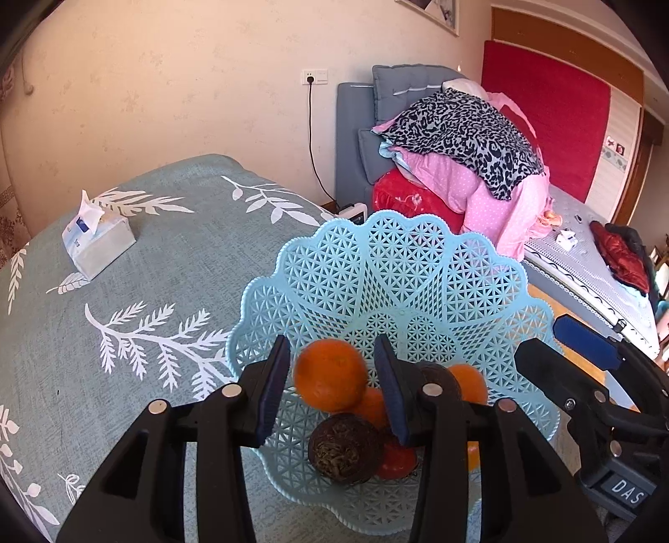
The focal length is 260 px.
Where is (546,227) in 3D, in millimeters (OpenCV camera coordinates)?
(1109, -253, 973)

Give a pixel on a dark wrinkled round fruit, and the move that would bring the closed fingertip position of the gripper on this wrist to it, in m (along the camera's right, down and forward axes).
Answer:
(345,449), offset (0.007, 0.045, -0.031)

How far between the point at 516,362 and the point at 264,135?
1322 millimetres

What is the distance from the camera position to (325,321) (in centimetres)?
19.3

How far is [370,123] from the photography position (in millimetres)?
1305

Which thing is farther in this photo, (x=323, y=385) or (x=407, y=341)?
(x=407, y=341)

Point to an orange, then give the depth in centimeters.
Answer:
(330, 375), 11.3 centimeters

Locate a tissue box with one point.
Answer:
[98, 240]

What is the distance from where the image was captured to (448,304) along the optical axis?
0.198 metres

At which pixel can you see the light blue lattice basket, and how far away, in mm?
[402, 267], 210 mm

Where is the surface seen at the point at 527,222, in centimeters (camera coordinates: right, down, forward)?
(86.2, -23.5, 87.6)

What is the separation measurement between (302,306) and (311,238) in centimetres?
5.0

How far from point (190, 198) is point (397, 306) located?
1.132 ft

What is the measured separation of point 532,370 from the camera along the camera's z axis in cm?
8.4

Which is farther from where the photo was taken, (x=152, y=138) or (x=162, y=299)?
(x=152, y=138)

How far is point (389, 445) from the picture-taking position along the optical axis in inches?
4.35

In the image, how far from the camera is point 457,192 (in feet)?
3.407

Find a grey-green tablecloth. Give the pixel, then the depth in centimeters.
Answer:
[167,259], 25.2 centimeters

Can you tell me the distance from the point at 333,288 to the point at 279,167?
1.263 m

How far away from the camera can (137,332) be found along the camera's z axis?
183mm

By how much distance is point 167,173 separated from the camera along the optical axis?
39.1 cm

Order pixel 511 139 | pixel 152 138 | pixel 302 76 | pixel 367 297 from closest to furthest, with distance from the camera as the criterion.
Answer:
pixel 367 297
pixel 152 138
pixel 511 139
pixel 302 76
